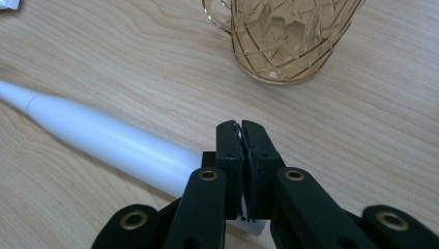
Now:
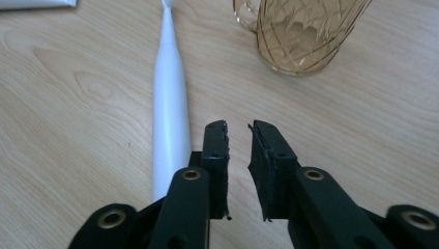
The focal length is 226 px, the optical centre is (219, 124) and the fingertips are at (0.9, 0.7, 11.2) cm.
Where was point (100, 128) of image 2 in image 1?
[38, 164]
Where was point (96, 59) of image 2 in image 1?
[40, 74]
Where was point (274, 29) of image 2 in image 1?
[249, 30]
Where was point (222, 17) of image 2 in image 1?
[192, 14]
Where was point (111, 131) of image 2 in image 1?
[51, 168]
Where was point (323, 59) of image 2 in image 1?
[314, 64]
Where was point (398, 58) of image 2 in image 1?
[405, 57]
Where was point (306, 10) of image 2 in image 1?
[288, 3]
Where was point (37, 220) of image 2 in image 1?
out of view
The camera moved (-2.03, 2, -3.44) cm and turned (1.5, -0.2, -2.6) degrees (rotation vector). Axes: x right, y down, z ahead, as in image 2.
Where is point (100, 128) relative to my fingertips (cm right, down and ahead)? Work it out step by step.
Same point in image 1: (38, 164)
Lens distortion: small
Without the rotation = (38, 164) rotated by (-1.5, 0.2, 2.6) degrees = (37, 162)
Parallax in x = 37 - 100 = -63 px
Pixels from centre = 37 - 219 = -182 px
Depth = (focal length · move right - pixels from centre · move ahead) / parallax = (226 · (-2.03) - (-182) · (-3.44)) / (-63) = (-458.78 - 626.08) / (-63) = -1084.86 / (-63) = 17.2 cm
Right of the camera = (x - centre x) · depth / focal length = (100 - 219) · 17.2 / 226 = -9.1 cm
Down from the camera = (y - centre y) · depth / focal length = (128 - 124) · 17.2 / 226 = 0.3 cm
Offset = (right, down, depth) - fingertips = (-9.1, 0.3, 17.2) - (0.9, 0.7, 11.2) = (-10.0, -0.4, 6.0) cm
Between the fingers? no
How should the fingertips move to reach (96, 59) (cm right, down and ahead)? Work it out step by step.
Same point in image 1: (40, 74)
Lens distortion: small
Without the rotation = (40, 74) rotated by (-1.5, 0.2, 2.6) degrees = (45, 72)
Parallax in x = 45 - 96 = -51 px
Pixels from centre = 45 - 219 = -174 px
Depth = (focal length · move right - pixels from centre · move ahead) / parallax = (226 · (-2.03) - (-174) · (-3.44)) / (-51) = (-458.78 - 598.56) / (-51) = -1057.34 / (-51) = 20.7 cm
Right of the camera = (x - centre x) · depth / focal length = (96 - 219) · 20.7 / 226 = -11.3 cm
Down from the camera = (y - centre y) · depth / focal length = (59 - 124) · 20.7 / 226 = -6.0 cm
Offset = (right, down, depth) - fingertips = (-11.3, -6.0, 20.7) - (0.9, 0.7, 11.2) = (-12.2, -6.7, 9.5) cm
Between the fingers? no
